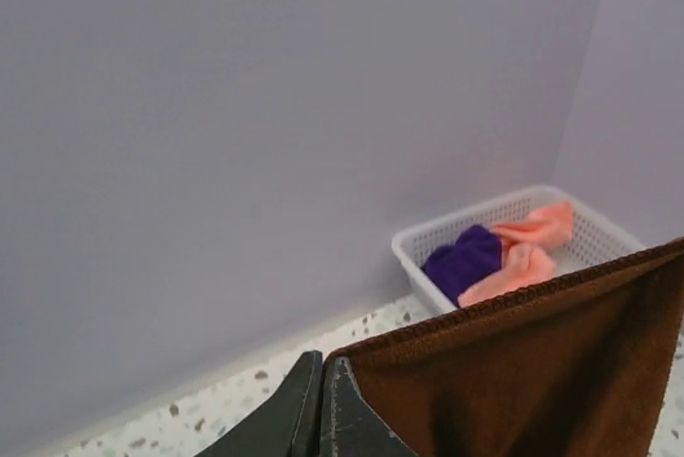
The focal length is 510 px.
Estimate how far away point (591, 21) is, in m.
0.76
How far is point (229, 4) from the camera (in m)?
0.49
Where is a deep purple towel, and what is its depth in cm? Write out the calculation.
Pixel: (457, 266)
Edge pixels: (453, 245), (481, 279)
Span in the image = sqrt((481 - 453)^2 + (279 - 245)^2) = 44 px
Physical span ≈ 6.9 cm
Depth = focal length * physical span / span in the image = 510 * 6.9 / 44 = 80.0 cm
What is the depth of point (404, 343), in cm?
16.9
